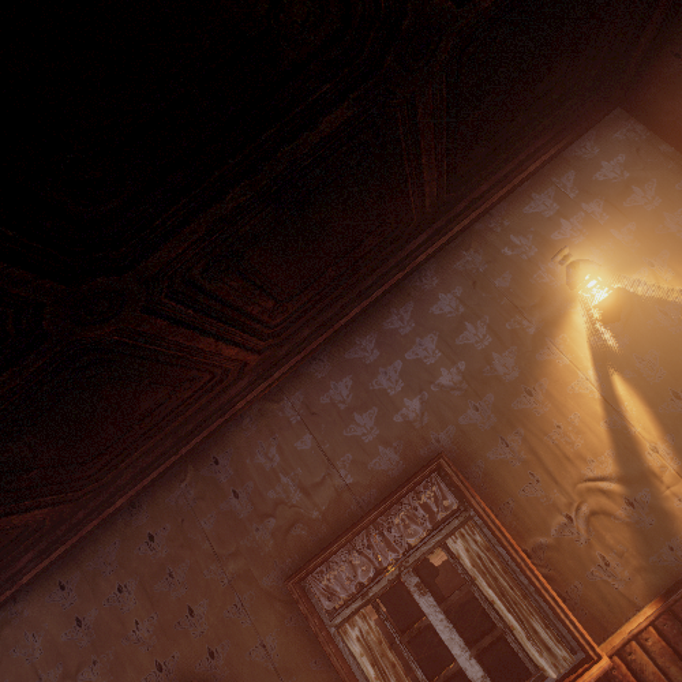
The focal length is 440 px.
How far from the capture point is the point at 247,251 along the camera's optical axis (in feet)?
7.84

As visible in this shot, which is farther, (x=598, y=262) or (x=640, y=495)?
(x=598, y=262)

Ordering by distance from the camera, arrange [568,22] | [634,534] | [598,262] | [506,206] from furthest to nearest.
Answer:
[506,206]
[598,262]
[634,534]
[568,22]

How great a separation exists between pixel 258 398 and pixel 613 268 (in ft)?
10.4

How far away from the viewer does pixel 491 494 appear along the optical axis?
3.35m

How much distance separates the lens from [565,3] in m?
2.27

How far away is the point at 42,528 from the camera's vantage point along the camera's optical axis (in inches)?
150

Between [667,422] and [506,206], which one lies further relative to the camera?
[506,206]

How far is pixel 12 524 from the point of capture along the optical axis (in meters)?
3.40

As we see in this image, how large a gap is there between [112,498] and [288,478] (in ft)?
5.20

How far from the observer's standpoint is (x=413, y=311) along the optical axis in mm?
3730

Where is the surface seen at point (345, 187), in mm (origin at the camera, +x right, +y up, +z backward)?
(33, 892, -2455)

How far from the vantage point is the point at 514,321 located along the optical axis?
3519 mm

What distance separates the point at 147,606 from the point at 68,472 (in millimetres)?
1396

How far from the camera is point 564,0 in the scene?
7.37 ft

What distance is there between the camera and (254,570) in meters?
3.68

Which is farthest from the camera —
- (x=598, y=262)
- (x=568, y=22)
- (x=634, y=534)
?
(x=598, y=262)

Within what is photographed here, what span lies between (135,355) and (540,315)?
2.96 meters

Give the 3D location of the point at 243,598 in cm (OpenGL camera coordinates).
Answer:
(-75, -200, -366)

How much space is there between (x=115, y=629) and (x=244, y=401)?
2.08m

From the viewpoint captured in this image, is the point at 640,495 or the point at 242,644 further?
the point at 242,644

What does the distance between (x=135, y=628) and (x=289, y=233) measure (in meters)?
3.49

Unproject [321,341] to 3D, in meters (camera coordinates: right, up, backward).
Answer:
(-0.16, 0.01, -3.78)
